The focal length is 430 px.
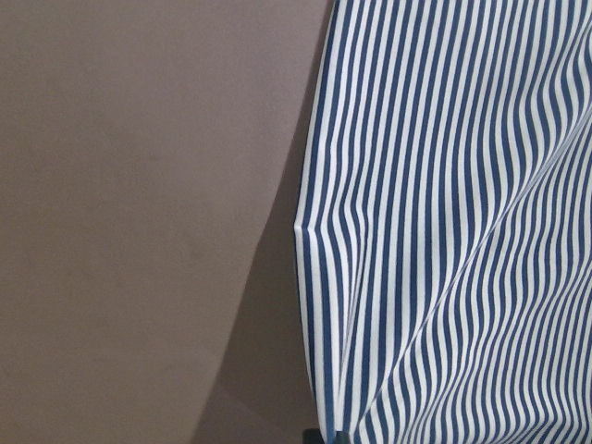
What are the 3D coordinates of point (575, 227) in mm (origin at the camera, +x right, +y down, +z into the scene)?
(152, 1, 233)

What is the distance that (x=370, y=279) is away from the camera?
0.20 metres

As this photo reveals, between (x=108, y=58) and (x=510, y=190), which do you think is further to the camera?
(x=510, y=190)

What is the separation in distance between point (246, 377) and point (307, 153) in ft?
0.35

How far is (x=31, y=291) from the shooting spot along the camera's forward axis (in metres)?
0.18

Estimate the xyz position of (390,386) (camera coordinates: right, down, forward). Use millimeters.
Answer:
(44, 75, 201)

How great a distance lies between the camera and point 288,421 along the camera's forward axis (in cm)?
20.4

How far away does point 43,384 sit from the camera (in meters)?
0.18

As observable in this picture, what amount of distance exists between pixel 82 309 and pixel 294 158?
113 mm

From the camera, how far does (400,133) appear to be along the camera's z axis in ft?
0.69

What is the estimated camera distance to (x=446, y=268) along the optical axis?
0.21m

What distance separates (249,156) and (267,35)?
0.06m

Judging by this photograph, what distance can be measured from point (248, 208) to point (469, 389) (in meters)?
0.14

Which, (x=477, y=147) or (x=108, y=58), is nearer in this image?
(x=108, y=58)

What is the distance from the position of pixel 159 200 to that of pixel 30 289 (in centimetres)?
6.3

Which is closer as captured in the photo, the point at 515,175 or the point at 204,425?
the point at 204,425

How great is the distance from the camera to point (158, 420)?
7.50 inches

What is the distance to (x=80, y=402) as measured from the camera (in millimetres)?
183

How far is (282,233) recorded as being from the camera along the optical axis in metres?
0.20

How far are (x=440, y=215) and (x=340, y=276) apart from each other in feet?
0.22

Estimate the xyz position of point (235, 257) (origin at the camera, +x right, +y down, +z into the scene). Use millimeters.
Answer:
(-28, 15, 195)
